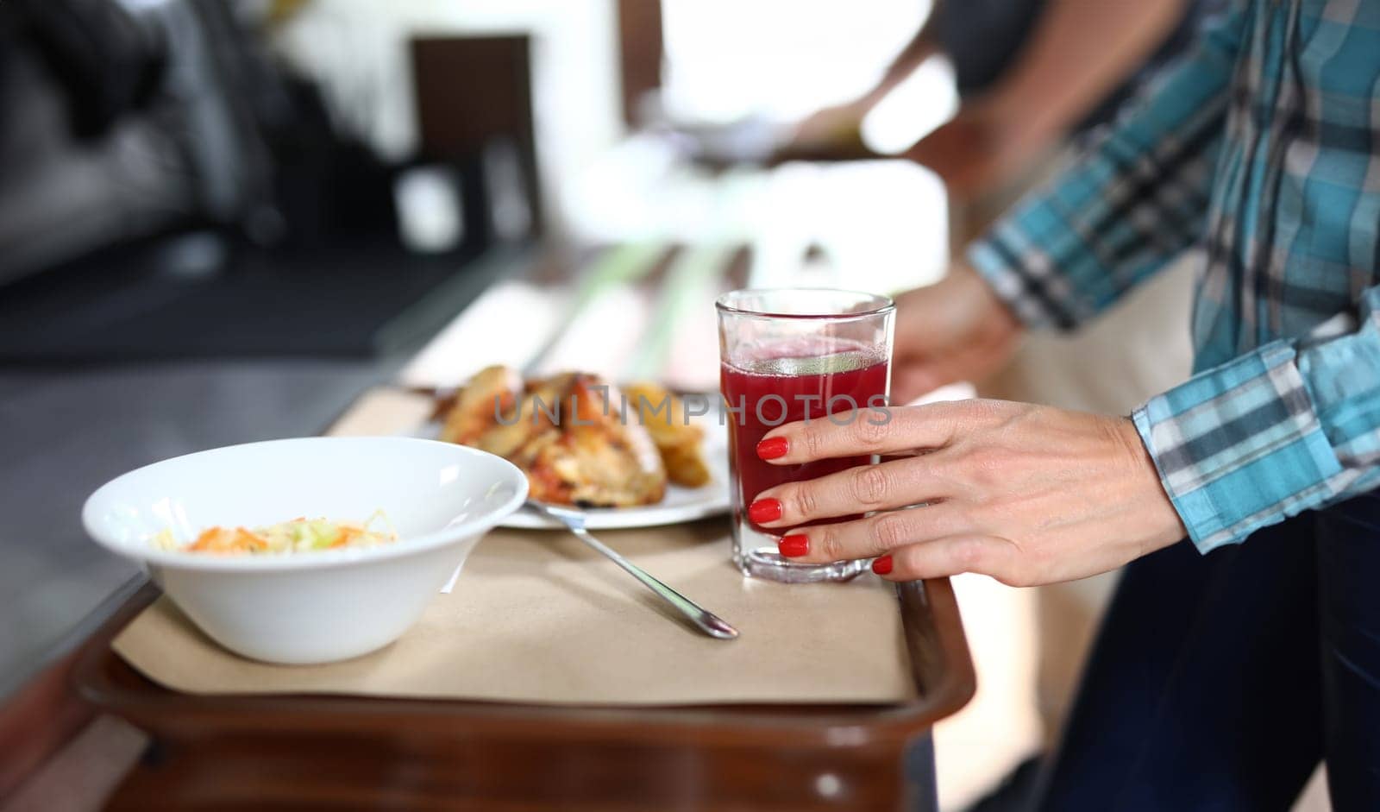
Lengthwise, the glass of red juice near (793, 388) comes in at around 12 cm.
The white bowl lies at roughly 61 cm from the camera.
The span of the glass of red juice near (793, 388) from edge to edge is 7 cm.
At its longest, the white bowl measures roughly 15 cm.
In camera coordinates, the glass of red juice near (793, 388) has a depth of 72 cm.
